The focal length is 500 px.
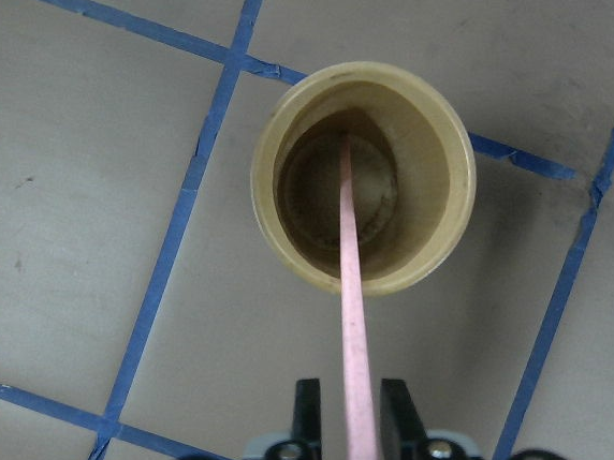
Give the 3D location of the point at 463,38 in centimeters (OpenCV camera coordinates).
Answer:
(9.5, -11.7, 30.0)

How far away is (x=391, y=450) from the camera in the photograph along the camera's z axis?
0.445 ft

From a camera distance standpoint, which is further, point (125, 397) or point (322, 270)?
point (125, 397)

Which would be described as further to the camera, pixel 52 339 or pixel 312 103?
pixel 52 339

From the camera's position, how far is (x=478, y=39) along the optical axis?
30.0 centimetres

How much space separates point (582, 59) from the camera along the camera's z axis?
300 mm

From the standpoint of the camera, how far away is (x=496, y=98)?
30.1 cm

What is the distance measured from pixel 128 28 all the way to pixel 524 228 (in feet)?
0.89

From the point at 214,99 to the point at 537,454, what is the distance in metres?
0.26

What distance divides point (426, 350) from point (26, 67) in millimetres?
298

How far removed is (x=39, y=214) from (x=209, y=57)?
14.1 cm

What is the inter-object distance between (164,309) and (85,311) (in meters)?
0.05

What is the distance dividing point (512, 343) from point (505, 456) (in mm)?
72

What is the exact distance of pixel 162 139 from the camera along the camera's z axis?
302mm

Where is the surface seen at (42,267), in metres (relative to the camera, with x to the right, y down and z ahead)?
(-0.161, 0.023, 0.305)

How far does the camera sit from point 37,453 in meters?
0.31

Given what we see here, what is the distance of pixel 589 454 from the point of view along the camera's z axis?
0.31 metres

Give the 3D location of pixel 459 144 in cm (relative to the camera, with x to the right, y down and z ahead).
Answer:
(5.5, -3.1, 17.8)

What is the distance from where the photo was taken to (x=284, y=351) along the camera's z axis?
0.31 m

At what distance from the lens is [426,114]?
0.604 feet
